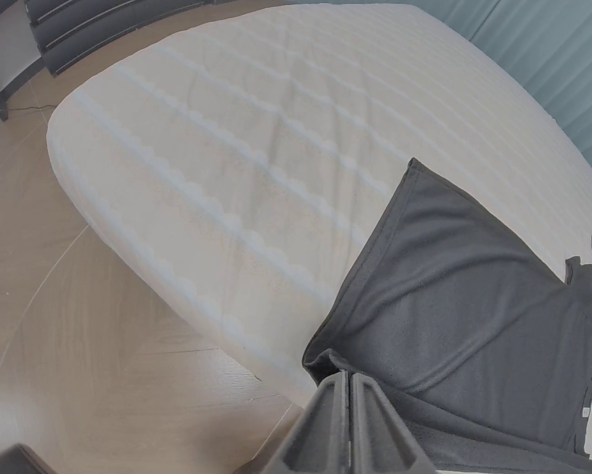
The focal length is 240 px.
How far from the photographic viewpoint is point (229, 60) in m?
0.35

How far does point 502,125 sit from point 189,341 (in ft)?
3.24

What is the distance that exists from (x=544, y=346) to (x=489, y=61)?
1191 mm

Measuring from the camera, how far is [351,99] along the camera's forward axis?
35.0 centimetres

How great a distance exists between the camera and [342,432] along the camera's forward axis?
5.5 centimetres

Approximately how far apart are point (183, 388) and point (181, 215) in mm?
515

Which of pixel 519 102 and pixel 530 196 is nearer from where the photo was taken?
pixel 530 196

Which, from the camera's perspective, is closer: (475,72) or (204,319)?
(204,319)

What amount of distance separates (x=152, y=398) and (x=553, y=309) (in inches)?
35.37

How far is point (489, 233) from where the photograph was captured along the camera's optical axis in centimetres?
27.7

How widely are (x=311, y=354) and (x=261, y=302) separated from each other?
0.216ft

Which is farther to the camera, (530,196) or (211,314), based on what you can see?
(530,196)

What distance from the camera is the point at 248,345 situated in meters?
0.21

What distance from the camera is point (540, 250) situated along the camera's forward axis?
0.29 meters

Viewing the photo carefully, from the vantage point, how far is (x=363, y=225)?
262 millimetres

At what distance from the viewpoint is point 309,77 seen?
360mm

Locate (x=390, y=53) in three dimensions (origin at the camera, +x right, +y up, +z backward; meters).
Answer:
(0.199, 0.443, -0.462)

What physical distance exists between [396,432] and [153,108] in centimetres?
40.2

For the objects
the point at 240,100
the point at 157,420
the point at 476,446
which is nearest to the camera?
the point at 476,446

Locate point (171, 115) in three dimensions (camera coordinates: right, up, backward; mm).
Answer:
(-167, 157, -289)

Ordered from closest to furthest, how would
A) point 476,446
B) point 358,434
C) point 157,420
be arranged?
point 358,434 < point 476,446 < point 157,420

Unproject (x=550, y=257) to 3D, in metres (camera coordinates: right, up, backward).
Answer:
(0.476, -0.029, -0.291)

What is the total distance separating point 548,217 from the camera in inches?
13.24
